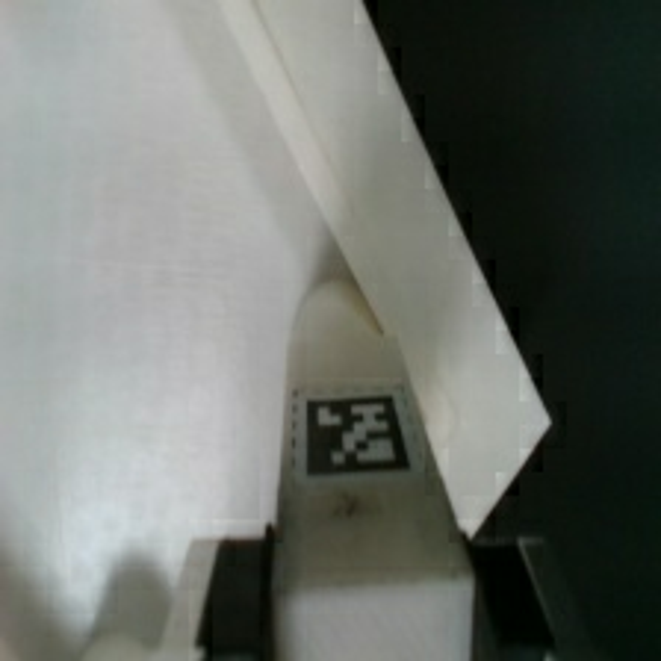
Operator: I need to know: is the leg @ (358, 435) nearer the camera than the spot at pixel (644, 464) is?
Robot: Yes
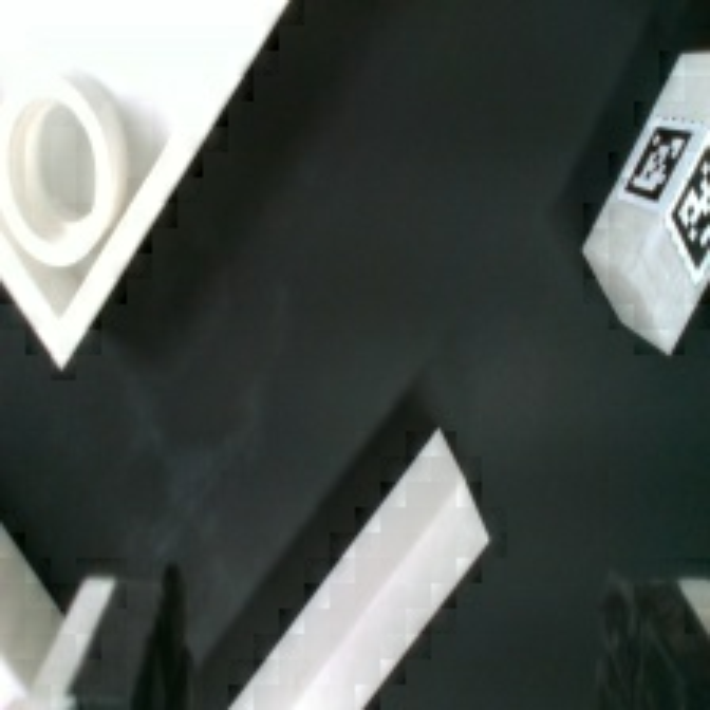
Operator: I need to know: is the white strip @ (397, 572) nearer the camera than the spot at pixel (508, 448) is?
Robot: Yes
